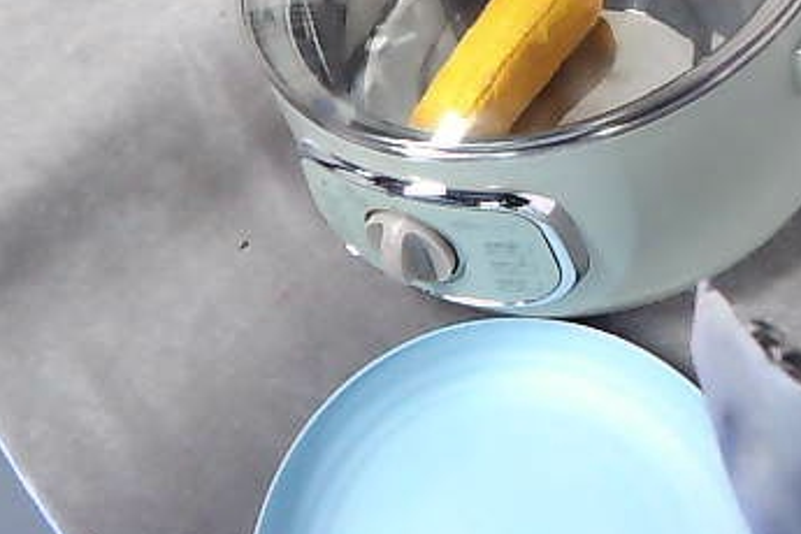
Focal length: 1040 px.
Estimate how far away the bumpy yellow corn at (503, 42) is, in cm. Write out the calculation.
Actual size ≈ 4.2 cm
Edges: (475, 20), (549, 80)
Size in pixels = sqrt((549 - 475)^2 + (80 - 20)^2) = 95 px
Distance = focal length * actual size / size in pixels = 1040 * 4.2 / 95 = 46.0 cm
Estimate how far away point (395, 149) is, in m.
0.374
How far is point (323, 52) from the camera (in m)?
0.458
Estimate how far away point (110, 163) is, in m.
0.612
